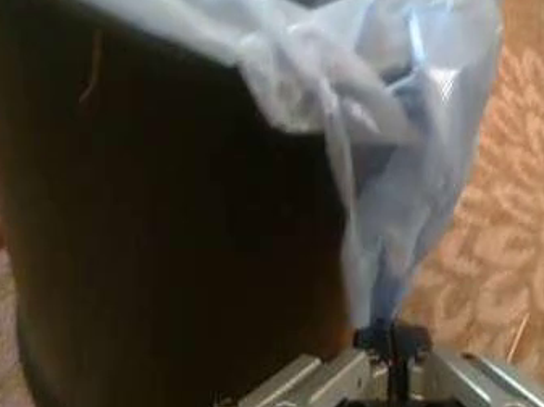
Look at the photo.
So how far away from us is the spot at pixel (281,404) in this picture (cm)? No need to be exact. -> ~13 centimetres
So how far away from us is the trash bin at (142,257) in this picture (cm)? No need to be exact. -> ~21 centimetres
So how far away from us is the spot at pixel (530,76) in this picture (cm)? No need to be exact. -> ~61 centimetres
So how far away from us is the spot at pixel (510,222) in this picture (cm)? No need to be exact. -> ~49 centimetres
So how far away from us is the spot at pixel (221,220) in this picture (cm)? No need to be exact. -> ~19 centimetres
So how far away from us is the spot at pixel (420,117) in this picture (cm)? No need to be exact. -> ~16 centimetres
